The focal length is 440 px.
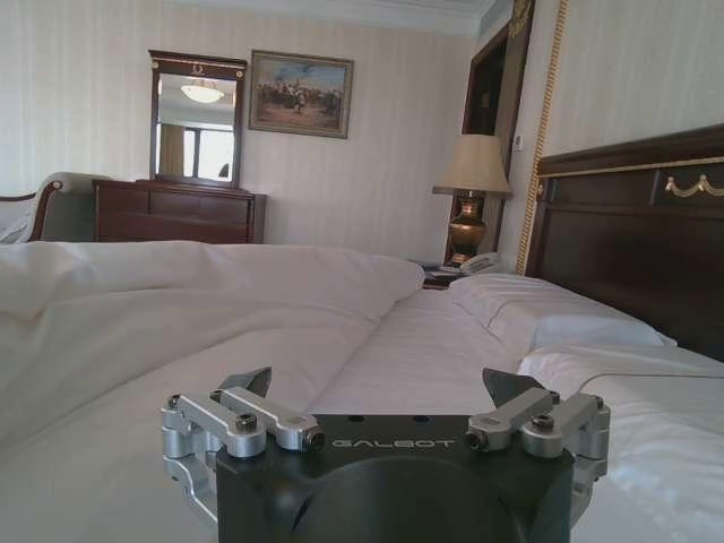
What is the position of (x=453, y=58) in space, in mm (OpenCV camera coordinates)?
(759, -1725, 3499)

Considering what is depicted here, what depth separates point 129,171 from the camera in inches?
139.95

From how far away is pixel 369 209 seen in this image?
3683 millimetres

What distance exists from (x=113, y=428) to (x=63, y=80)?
13.131 feet

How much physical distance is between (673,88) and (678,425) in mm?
1125

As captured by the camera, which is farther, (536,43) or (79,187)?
(79,187)

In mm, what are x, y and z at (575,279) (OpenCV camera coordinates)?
(809, 18, 1639)

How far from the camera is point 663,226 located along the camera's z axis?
1.210 metres

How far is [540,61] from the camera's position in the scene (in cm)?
219.8

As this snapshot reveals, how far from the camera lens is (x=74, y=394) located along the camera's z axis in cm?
44.5

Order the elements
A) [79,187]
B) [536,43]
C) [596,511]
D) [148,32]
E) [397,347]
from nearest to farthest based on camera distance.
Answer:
[596,511], [397,347], [536,43], [79,187], [148,32]

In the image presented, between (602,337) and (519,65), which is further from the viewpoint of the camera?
(519,65)

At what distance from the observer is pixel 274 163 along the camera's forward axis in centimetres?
359.0

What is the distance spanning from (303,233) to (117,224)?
4.555 ft

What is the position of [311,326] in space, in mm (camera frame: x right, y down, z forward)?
(-78, 88, 758)

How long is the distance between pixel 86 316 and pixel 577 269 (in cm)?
160.4

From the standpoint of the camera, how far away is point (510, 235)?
238.0cm

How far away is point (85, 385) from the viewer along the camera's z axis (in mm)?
455

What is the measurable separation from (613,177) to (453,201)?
220.8 centimetres

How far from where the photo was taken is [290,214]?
144.43 inches

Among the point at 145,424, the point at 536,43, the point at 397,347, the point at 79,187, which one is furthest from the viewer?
the point at 79,187

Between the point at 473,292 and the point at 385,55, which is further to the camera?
the point at 385,55

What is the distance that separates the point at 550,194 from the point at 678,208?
732mm
